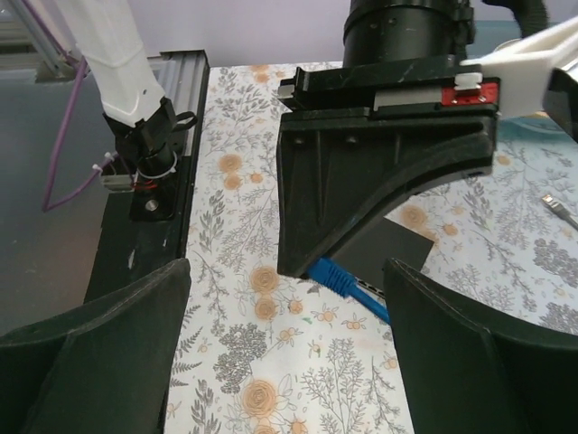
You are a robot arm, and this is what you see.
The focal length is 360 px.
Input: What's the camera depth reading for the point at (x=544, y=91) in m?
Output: 0.14 meters
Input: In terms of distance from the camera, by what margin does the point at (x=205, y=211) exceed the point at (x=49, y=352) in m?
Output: 0.48 meters
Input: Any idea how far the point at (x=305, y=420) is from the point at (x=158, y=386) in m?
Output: 0.34 meters
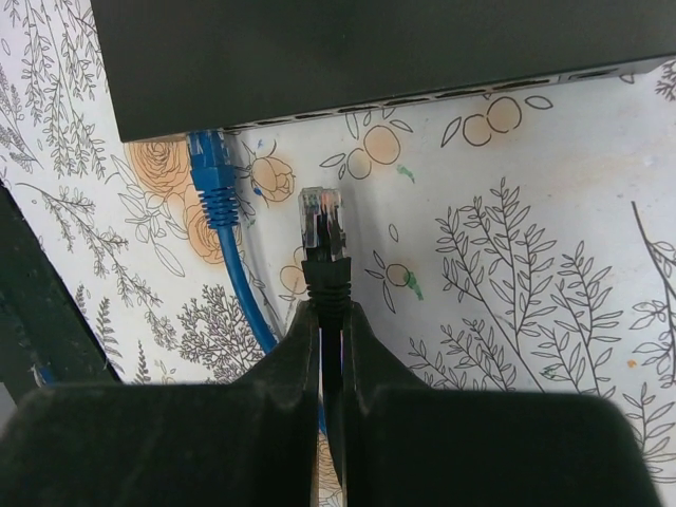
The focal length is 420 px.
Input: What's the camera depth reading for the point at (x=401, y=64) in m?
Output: 0.10 meters
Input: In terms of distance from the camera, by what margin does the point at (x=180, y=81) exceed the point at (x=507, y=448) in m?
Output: 0.10 meters
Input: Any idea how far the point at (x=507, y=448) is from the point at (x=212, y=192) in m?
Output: 0.13 meters
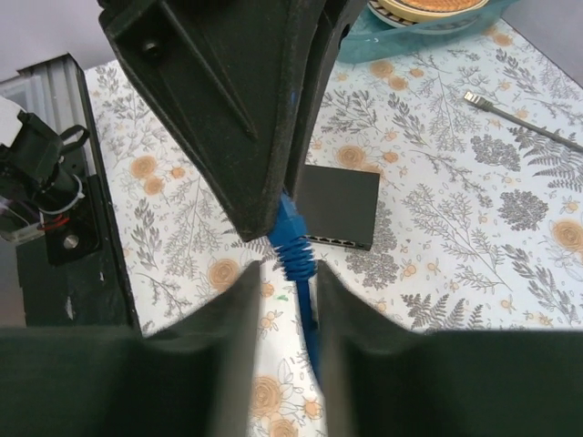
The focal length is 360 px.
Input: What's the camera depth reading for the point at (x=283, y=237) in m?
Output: 0.13 meters
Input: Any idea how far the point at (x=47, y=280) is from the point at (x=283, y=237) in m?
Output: 0.46 meters
